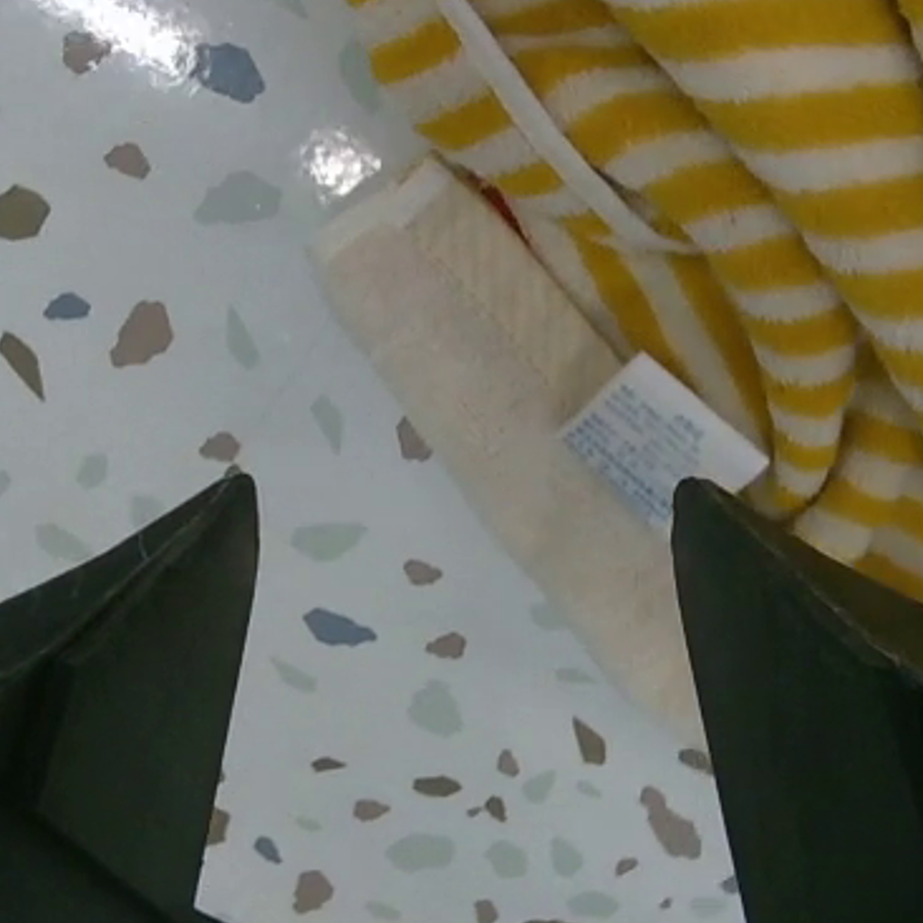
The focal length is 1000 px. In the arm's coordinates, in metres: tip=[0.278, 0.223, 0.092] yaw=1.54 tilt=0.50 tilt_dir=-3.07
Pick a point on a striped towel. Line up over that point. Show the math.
Striped towel: at (762, 26)
Going straight down, the gripper lands at: (484, 346)
Gap right in the image ≈ 0.047 m
Gap up in the image ≈ 0.065 m
Image right, in the arm's axes = (cos(yaw), sin(yaw)) = (cos(1.54), sin(1.54)) = (0.031, 1.000)
Image up, in the arm's axes = (-sin(yaw), cos(yaw)) = (-1.000, 0.031)
Move = gap right × image right + gap up × image up = 0.047 × (0.031, 1.000) + 0.065 × (-1.000, 0.031) = (-0.064, 0.049) m
Goal = tip + move = (0.278, 0.223) + (-0.064, 0.049) = (0.214, 0.272) m
Distance to move = √((-0.064)² + 0.049²) = 0.081 m
Lined up already (within 0.02 m)? 0.081 ≥ 0.02, so no
